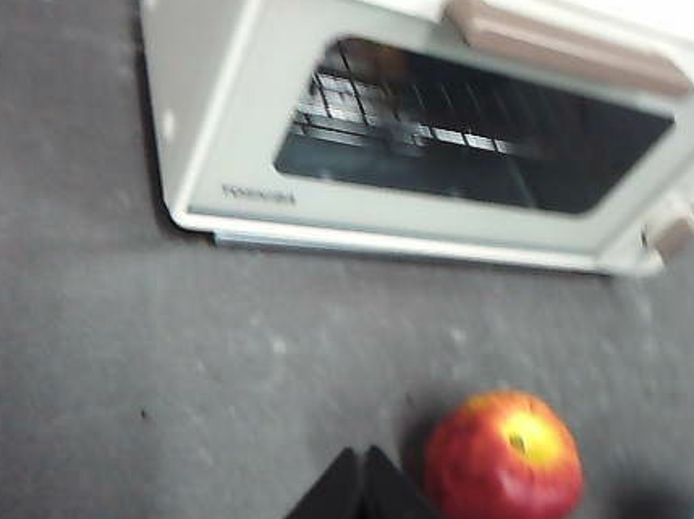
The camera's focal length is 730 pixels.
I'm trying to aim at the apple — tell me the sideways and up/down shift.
right: 62 mm; down: 125 mm
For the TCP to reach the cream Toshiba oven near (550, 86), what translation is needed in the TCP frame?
right: 95 mm; up: 37 mm; forward: 285 mm
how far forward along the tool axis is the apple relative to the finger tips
173 mm
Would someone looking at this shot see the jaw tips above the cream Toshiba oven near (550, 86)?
no
